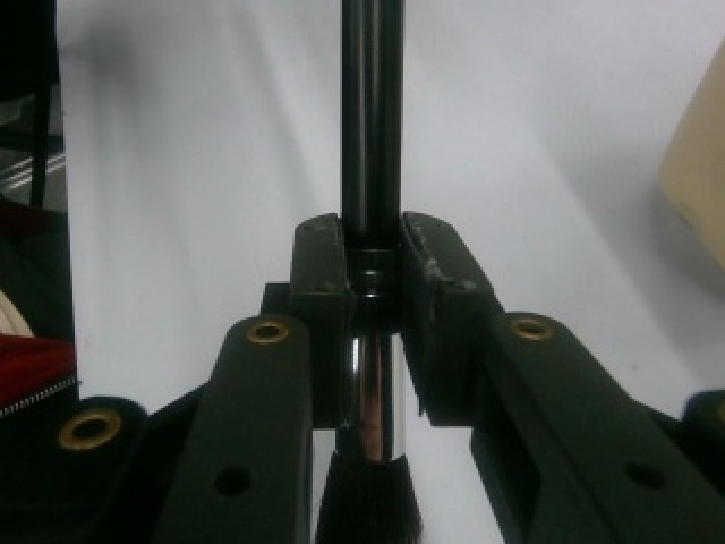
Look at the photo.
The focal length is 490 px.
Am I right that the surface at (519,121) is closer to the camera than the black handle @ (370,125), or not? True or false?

False.

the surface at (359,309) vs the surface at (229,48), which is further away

I'd go with the surface at (229,48).

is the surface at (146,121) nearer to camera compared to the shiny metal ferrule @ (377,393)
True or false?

False.

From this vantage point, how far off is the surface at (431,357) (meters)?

Roughly 0.078 m.

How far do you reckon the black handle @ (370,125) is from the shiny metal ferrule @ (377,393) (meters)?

Around 0.049 m.

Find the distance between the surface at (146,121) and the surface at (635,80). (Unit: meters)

Straight line: 0.280 m.

